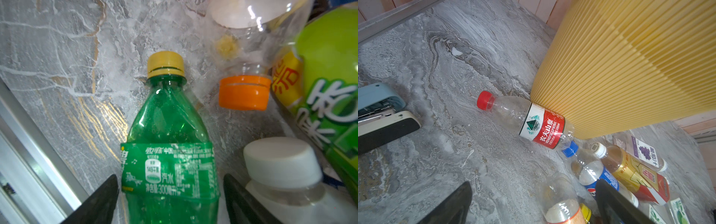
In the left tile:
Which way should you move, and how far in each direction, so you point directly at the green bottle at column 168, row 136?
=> Approximately 0.000m to the left and 0.035m up.
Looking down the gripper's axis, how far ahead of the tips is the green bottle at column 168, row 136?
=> Still 0.006m.
